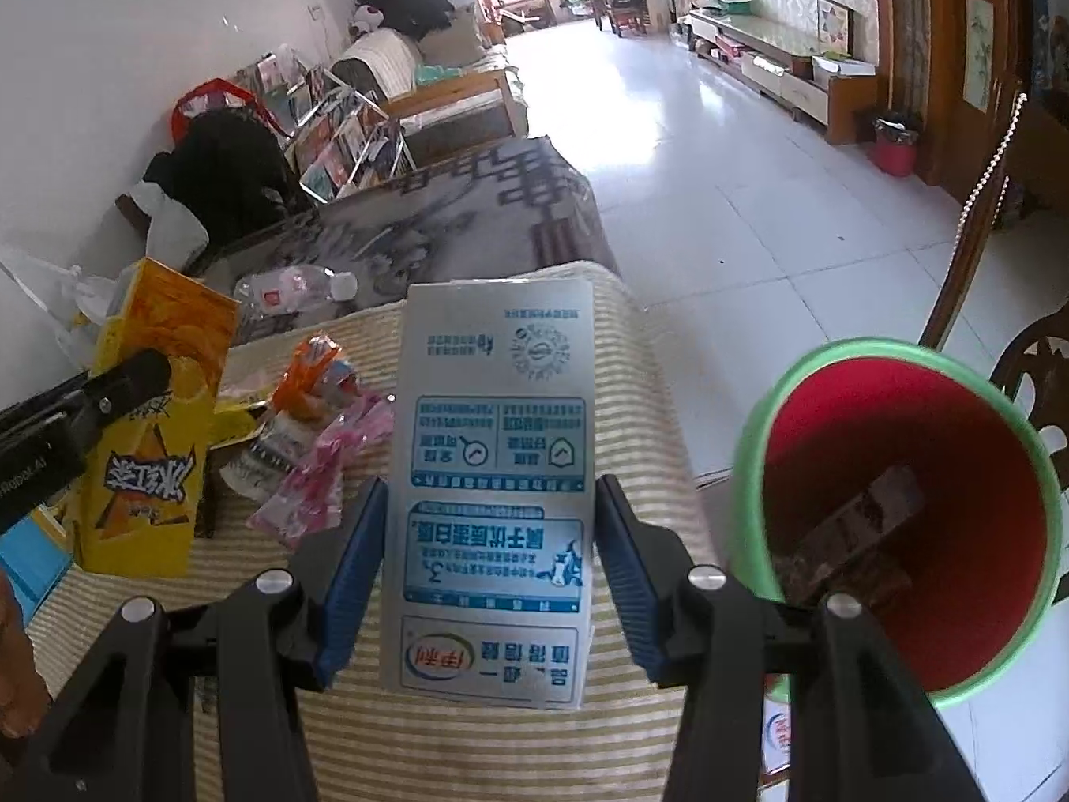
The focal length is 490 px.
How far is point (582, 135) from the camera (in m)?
2.42
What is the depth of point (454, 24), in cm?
277.5
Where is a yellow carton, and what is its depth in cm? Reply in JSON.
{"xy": [132, 508], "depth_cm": 15.0}
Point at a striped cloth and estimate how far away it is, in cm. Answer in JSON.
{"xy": [500, 779], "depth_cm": 19.6}
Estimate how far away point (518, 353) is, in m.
0.12
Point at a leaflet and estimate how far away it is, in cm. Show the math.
Position in the image: (492, 480)
Edge pixels: (390, 488), (593, 494)
Size in the image = sqrt((593 - 390)^2 + (494 - 488)^2) = 203 px
Actual size: about 4.8 cm
Depth = focal length * actual size / size in the image = 490 * 4.8 / 203 = 11.6 cm
